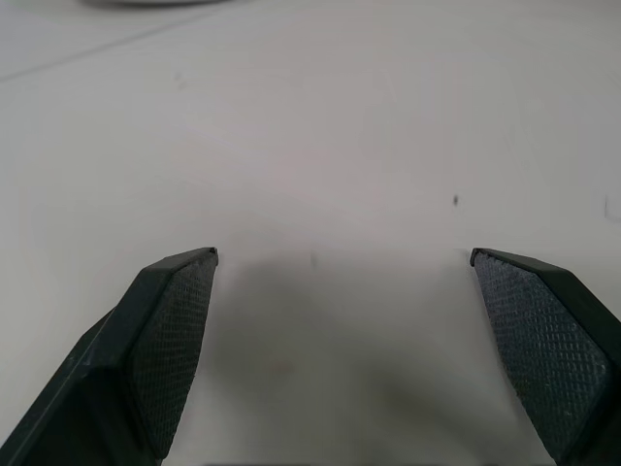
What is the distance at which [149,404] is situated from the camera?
0.205 feet

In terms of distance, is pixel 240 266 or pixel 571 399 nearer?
pixel 571 399

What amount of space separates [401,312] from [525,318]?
0.099ft

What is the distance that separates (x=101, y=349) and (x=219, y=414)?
3.2 cm

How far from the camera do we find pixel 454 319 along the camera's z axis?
9.8 centimetres

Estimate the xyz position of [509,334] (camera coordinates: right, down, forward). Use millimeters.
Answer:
(43, 21, 82)

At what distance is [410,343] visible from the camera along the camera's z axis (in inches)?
3.70

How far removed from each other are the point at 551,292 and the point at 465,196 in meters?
0.053

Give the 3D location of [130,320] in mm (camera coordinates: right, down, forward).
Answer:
(-30, 14, 63)

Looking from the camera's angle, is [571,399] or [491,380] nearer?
[571,399]

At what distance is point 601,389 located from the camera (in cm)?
6.1

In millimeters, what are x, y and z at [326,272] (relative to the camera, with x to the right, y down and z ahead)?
(5, 10, 107)

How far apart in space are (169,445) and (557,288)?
77 mm

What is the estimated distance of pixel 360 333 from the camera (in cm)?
9.5

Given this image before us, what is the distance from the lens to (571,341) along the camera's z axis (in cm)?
6.3

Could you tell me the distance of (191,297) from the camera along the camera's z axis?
81 mm

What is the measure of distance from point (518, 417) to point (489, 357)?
0.014 metres

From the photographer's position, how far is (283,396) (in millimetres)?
83

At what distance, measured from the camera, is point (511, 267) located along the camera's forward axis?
8.4cm
